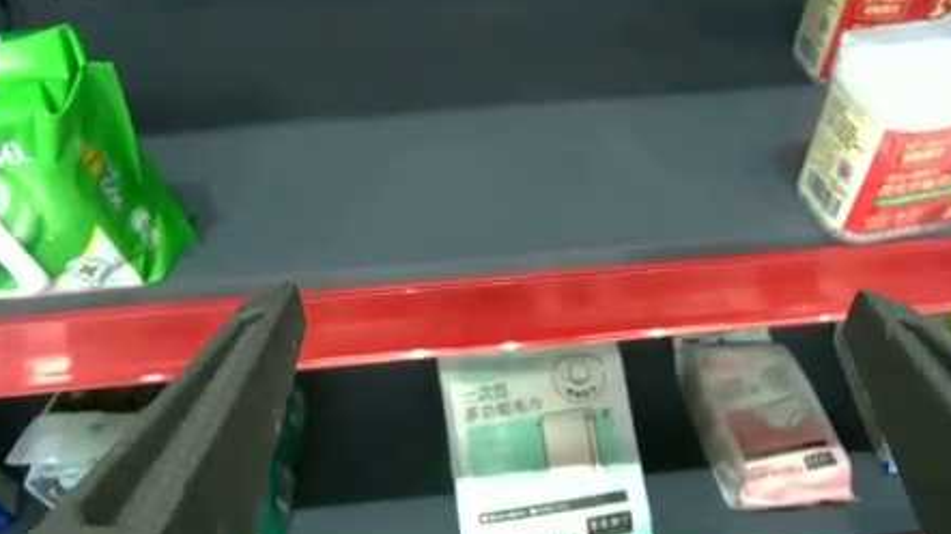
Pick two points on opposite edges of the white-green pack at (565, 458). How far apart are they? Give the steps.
True size: about 17.2 cm
Edges: (452, 473), (635, 449)
Size in the image = sqrt((635 - 452)^2 + (473 - 449)^2) = 185 px
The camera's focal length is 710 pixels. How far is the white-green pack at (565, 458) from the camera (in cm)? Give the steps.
Depth = focal length * true size / size in the image = 710 * 17.2 / 185 = 66.0 cm
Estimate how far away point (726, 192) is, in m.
0.38
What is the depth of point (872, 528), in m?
0.70
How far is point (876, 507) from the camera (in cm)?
71.5
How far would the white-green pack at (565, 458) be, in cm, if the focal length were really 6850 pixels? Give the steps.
Depth = focal length * true size / size in the image = 6850 * 17.2 / 185 = 636.9 cm
